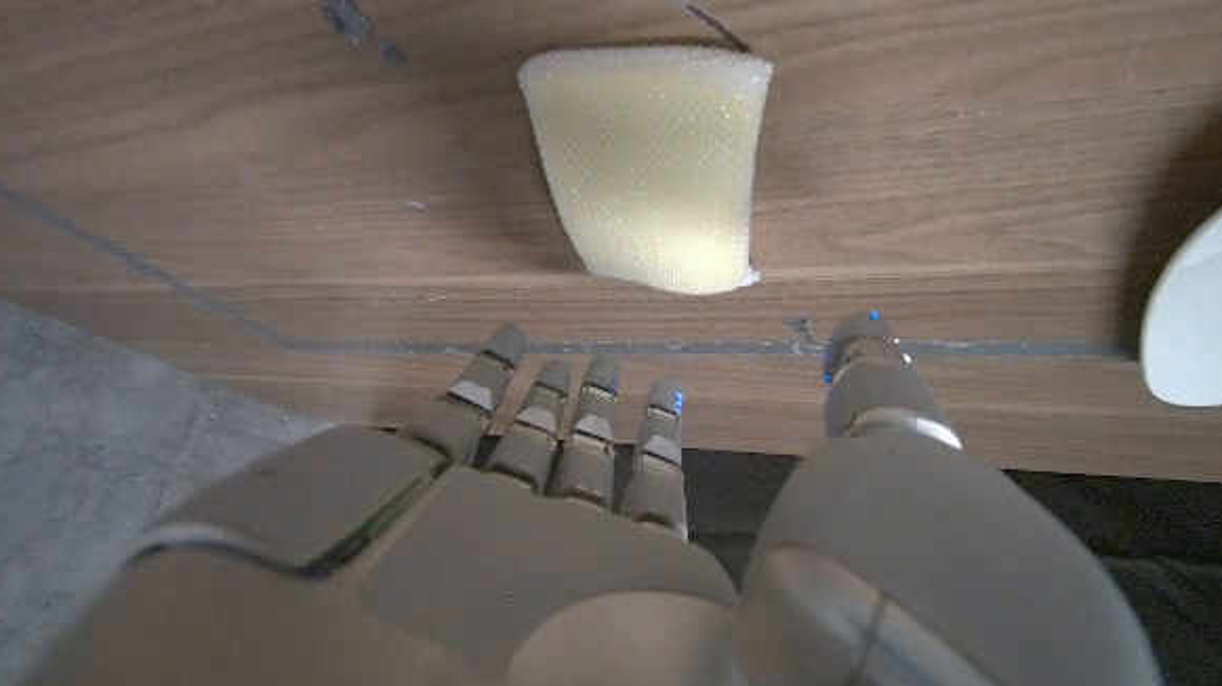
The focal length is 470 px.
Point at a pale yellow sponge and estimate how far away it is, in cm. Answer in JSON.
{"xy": [644, 112], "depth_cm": 14.0}
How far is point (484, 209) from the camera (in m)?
0.207
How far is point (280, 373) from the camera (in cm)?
47.3
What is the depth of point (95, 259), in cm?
29.4
